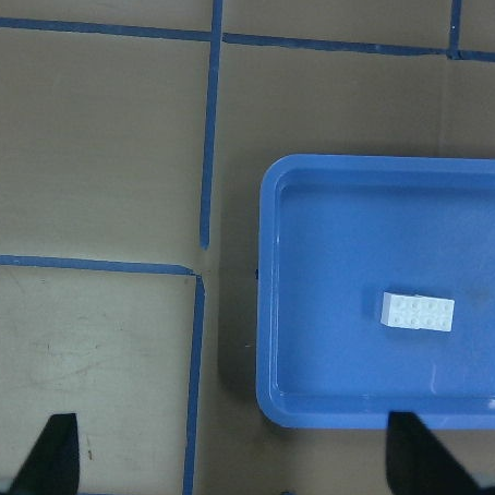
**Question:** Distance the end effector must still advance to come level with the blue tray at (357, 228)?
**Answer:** About 0.370 meters

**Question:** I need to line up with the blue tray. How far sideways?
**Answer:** Right: 0.152 meters

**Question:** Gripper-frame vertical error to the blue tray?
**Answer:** Up: 0.024 meters

